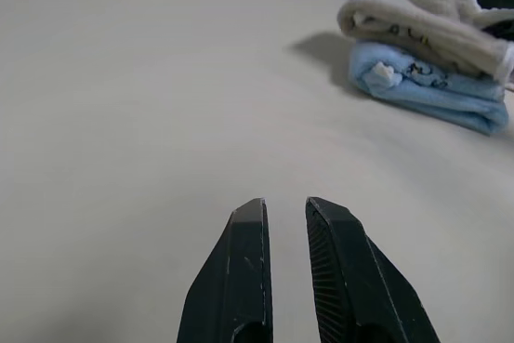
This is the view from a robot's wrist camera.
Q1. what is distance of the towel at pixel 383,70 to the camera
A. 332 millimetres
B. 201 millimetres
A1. A

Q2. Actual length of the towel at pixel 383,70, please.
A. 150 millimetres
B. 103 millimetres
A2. A

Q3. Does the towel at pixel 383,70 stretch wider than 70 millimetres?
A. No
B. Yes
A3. A

